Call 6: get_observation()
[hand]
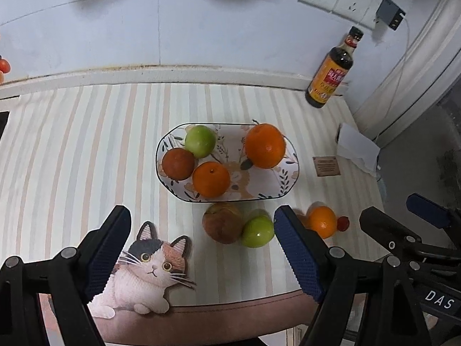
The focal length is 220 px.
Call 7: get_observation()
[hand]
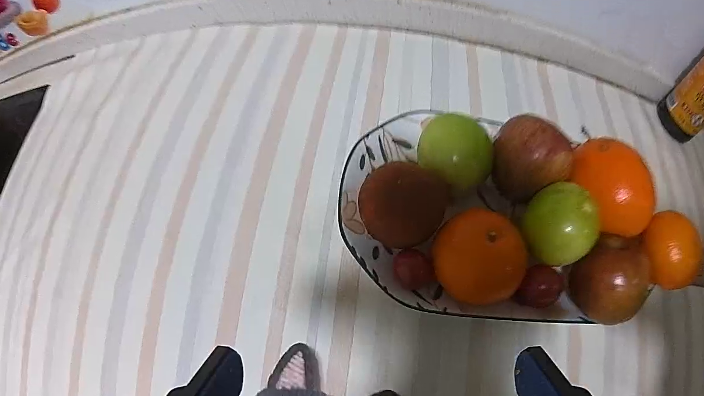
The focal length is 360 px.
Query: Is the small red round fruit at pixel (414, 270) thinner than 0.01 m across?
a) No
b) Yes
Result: a) No
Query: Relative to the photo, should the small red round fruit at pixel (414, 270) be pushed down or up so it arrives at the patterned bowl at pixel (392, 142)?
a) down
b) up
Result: b) up
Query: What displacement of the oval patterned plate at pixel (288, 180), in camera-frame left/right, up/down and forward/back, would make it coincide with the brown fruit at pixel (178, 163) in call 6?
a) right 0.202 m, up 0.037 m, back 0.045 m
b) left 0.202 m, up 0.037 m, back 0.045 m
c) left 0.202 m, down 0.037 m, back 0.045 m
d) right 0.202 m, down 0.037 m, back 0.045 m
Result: b) left 0.202 m, up 0.037 m, back 0.045 m
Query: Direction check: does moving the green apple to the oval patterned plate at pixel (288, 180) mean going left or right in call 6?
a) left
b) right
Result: b) right
